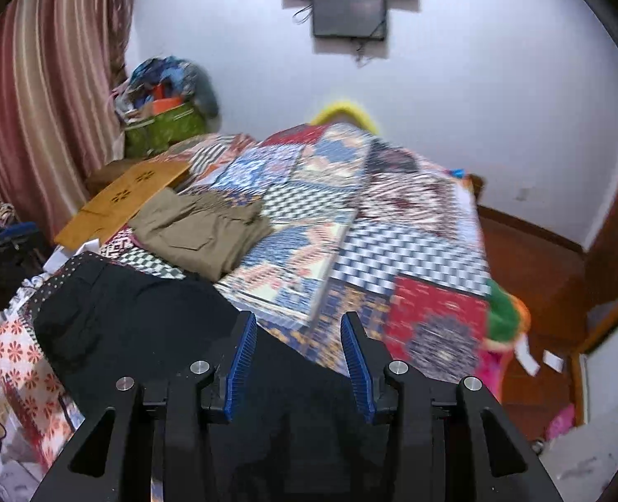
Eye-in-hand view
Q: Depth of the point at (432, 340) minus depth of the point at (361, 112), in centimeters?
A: -102.9 centimetres
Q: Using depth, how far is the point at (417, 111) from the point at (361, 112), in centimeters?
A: 32.8 centimetres
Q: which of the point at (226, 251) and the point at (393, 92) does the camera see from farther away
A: the point at (393, 92)
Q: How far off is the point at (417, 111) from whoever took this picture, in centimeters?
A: 119.9 centimetres
